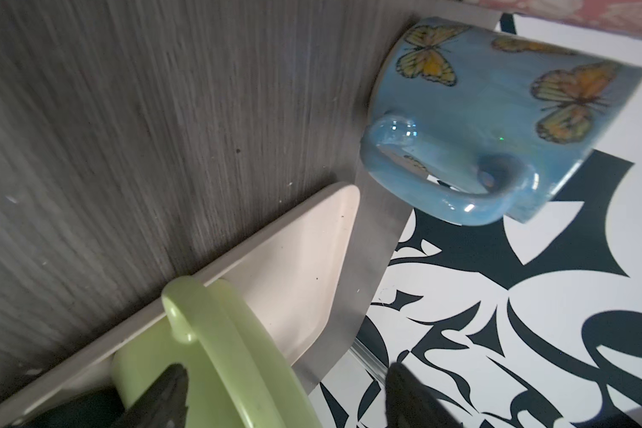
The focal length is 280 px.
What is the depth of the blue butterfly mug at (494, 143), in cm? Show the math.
True size ≈ 10.0 cm
Opposite edges: (474, 226), (520, 37)
Size in pixels = √((520 - 474)² + (226 - 37)²) = 195 px
Depth = focal length × true size / size in pixels = 280 × 10.0 / 195 = 14.4 cm
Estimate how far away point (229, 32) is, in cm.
10.8
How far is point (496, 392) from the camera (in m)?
0.58
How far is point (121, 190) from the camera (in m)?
0.11
